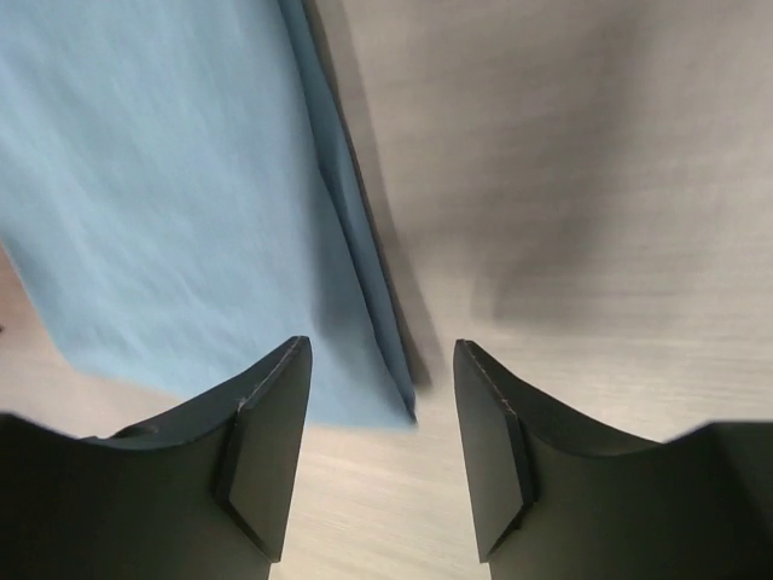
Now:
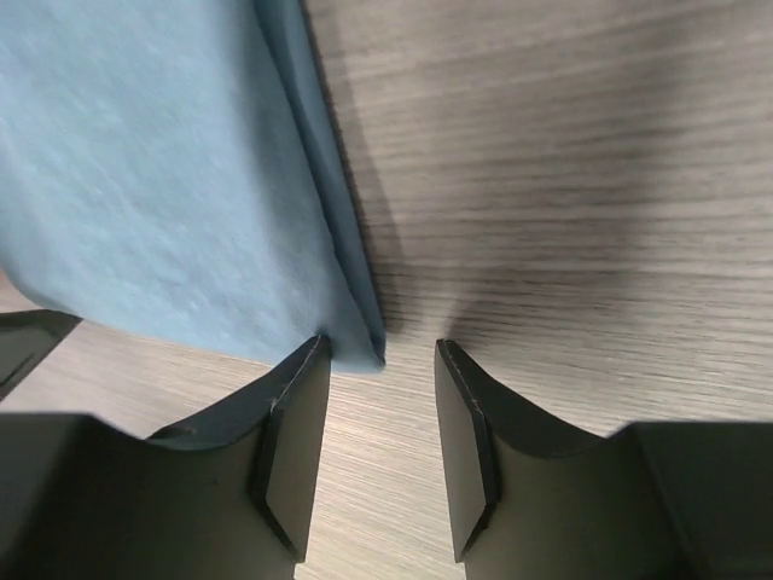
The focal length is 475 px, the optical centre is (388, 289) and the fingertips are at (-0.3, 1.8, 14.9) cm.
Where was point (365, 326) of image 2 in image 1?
[397, 390]
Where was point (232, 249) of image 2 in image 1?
[287, 330]
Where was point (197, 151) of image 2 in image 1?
[261, 254]
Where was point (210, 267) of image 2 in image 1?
[264, 344]
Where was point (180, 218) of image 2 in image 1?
[240, 303]
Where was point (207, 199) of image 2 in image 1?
[266, 292]
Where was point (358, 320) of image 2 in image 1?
[391, 386]
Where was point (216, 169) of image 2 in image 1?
[276, 269]
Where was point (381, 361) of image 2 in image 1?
[412, 418]
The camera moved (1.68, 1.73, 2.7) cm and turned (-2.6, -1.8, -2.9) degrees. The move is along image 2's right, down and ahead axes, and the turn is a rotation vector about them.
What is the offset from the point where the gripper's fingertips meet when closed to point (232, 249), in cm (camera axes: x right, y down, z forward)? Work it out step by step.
In image 1: (287, 330)
Lens distortion: small
With the camera's turn undone = (287, 330) rotated by (2.6, 1.8, 2.9) degrees = (301, 303)
Parallax in x = 301 − 232 = 69 px
Pixels from centre = 301 − 388 = -87 px
Depth = (focal length × move right − pixels from centre × move ahead) ÷ parallax = (475 × 1.68 − (-87) × 2.7) ÷ 69 = (798 − (-234.9)) ÷ 69 = 1032.9 ÷ 69 = 15.0 cm
Right of the camera = (x − centre x) × depth ÷ focal length = (232 − 388) × 15.0 ÷ 475 = -4.9 cm
Down from the camera = (y − centre y) × depth ÷ focal length = (249 − 289) × 15.0 ÷ 475 = -1.3 cm
Offset = (right, down, depth) − fingertips = (-4.9, -1.3, 15.0) − (-0.3, 1.8, 14.9) = (-4.6, -3.1, 0.1) cm
Would the fingertips close on that exact spot? no
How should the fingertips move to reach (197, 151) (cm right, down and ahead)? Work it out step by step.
In image 1: (261, 254)
Lens distortion: small
With the camera's turn undone = (261, 254) rotated by (2.6, 1.8, 2.9) degrees = (279, 227)
Parallax in x = 279 − 197 = 82 px
Pixels from centre = 279 − 388 = -109 px
Depth = (focal length × move right − pixels from centre × move ahead) ÷ parallax = (475 × 1.68 − (-109) × 2.7) ÷ 82 = (798 − (-294.3)) ÷ 82 = 1092.3 ÷ 82 = 13.3 cm
Right of the camera = (x − centre x) × depth ÷ focal length = (197 − 388) × 13.3 ÷ 475 = -5.3 cm
Down from the camera = (y − centre y) × depth ÷ focal length = (151 − 289) × 13.3 ÷ 475 = -3.9 cm
Offset = (right, down, depth) − fingertips = (-5.3, -3.9, 13.3) − (-0.3, 1.8, 14.9) = (-5.0, -5.7, -1.6) cm
Would the fingertips close on that exact spot? no
